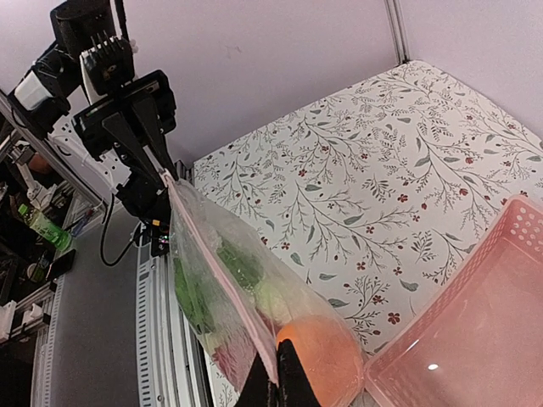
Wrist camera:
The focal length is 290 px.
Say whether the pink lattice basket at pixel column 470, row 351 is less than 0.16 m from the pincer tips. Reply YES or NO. NO
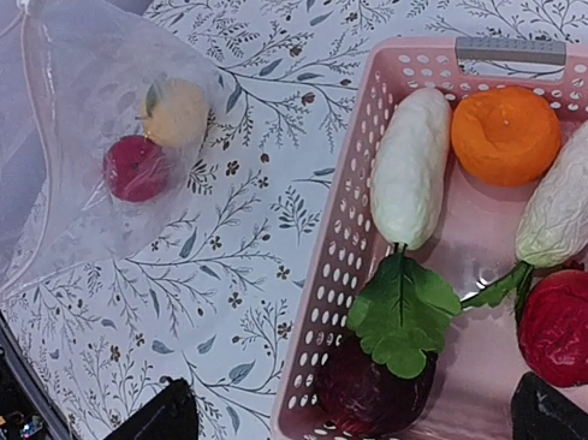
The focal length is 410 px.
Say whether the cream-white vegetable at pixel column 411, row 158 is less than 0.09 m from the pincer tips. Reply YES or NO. NO
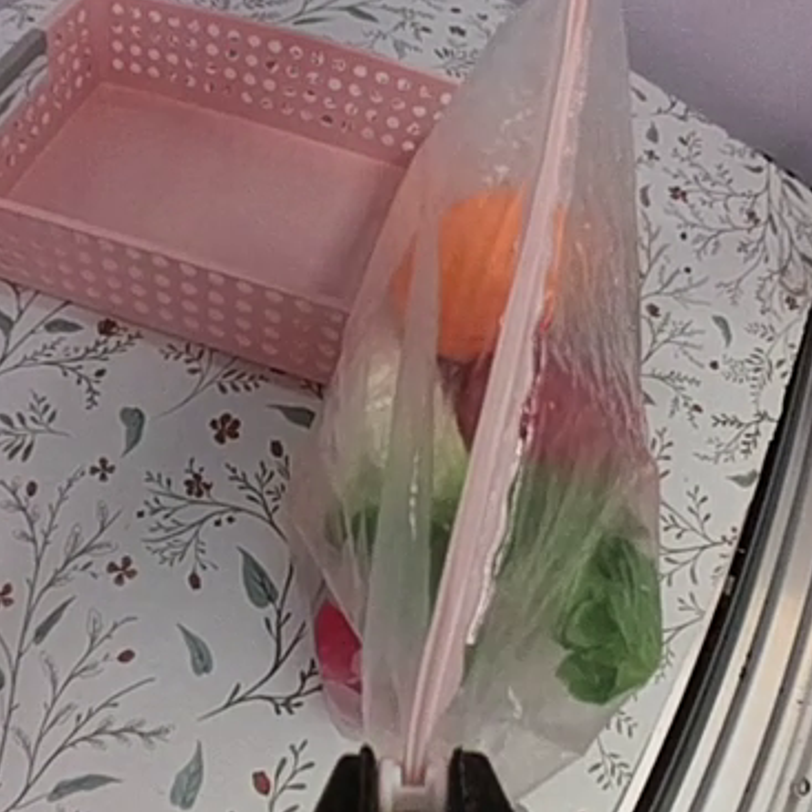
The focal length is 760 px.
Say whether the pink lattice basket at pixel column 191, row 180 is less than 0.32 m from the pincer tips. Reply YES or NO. NO
